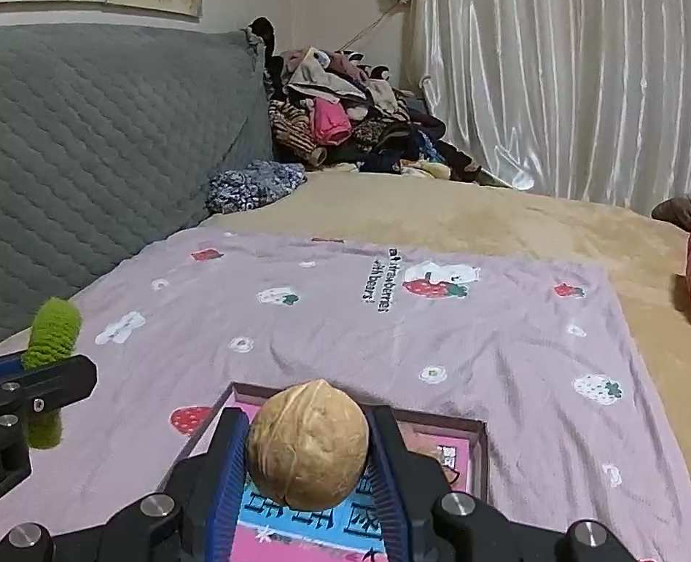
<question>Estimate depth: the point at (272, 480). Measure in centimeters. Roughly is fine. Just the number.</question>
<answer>10</answer>
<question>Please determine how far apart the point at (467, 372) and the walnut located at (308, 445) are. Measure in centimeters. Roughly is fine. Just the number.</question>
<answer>51</answer>
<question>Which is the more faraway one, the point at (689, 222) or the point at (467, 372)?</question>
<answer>point at (689, 222)</answer>
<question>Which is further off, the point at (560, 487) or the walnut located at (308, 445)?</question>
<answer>point at (560, 487)</answer>
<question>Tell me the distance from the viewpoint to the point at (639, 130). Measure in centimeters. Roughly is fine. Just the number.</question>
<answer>216</answer>
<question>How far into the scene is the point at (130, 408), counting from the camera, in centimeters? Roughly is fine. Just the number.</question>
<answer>50</answer>
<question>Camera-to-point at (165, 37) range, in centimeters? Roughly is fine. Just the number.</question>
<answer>121</answer>
